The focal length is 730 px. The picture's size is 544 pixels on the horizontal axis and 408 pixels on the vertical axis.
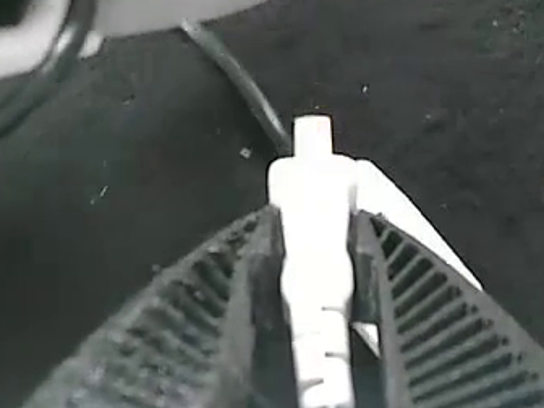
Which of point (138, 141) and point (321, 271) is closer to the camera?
point (321, 271)

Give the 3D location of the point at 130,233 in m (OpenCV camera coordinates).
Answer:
(-0.039, 0.008, 0.211)

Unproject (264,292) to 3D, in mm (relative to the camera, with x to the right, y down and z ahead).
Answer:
(-1, 14, 119)

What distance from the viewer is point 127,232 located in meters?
0.211

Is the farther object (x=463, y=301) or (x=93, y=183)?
(x=93, y=183)

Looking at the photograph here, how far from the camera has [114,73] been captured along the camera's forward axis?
22.2 cm

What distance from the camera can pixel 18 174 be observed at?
21.8 centimetres

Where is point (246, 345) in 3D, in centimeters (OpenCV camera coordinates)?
(-0.3, 1.9, 10.5)

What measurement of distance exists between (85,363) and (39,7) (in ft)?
0.164

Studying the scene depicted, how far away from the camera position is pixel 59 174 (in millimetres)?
217

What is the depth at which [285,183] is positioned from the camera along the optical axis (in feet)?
0.429

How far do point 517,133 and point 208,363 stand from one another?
14.1 cm

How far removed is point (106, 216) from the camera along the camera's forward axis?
21.3 centimetres

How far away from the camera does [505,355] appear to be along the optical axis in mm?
91

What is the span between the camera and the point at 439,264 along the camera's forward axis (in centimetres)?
11.0

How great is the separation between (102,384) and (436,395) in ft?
0.127

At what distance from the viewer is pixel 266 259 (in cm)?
11.8

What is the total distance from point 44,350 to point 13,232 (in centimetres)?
3.3

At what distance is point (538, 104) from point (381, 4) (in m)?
0.056

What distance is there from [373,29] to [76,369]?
0.498 feet
